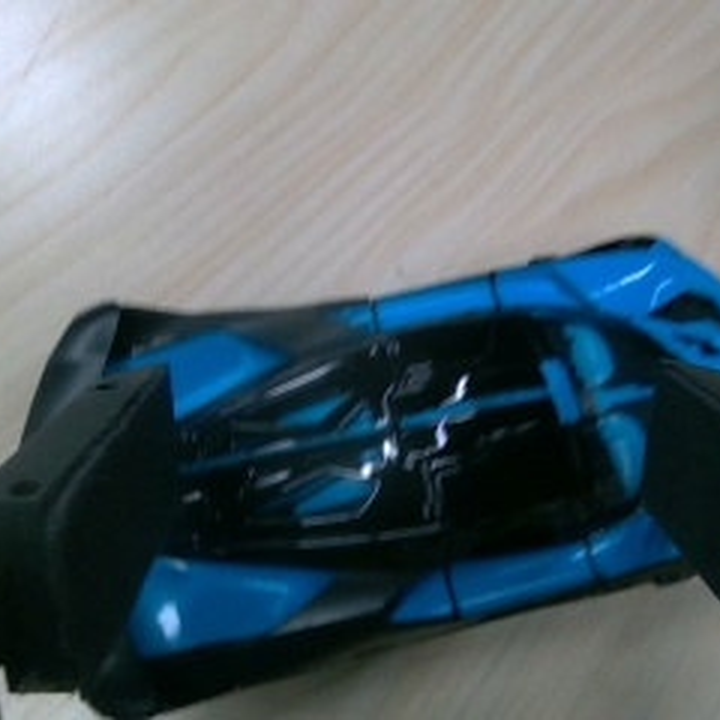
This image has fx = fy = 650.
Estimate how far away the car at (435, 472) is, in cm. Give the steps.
True size ~ 5.9 cm
Endpoints: (391, 298), (473, 620)
Size in pixels = sqrt((473 - 391)**2 + (620 - 298)**2) = 332 px
Distance from the camera = focal length * true size / size in pixels = 650 * 5.9 / 332 = 11.6 cm
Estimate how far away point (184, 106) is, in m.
0.18
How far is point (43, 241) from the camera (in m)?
0.16
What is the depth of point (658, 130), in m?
0.18
